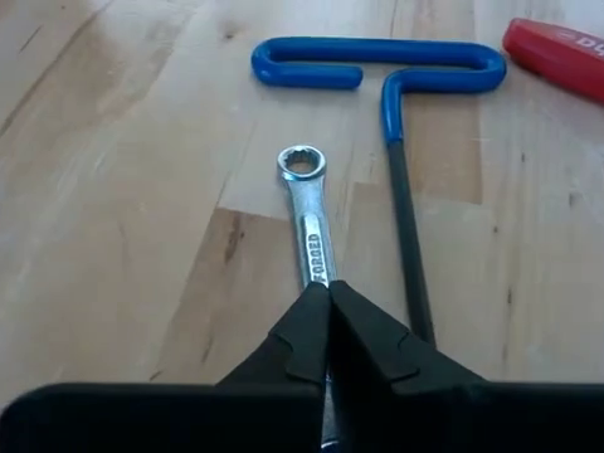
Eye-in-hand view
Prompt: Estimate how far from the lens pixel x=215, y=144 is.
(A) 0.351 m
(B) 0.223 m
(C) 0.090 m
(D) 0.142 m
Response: (D) 0.142 m

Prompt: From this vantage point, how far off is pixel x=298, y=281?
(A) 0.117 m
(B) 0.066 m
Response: (A) 0.117 m

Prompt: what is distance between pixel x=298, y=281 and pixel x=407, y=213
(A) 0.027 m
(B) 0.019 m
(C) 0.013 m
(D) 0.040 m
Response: (D) 0.040 m

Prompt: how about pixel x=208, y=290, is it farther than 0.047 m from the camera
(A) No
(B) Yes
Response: (B) Yes

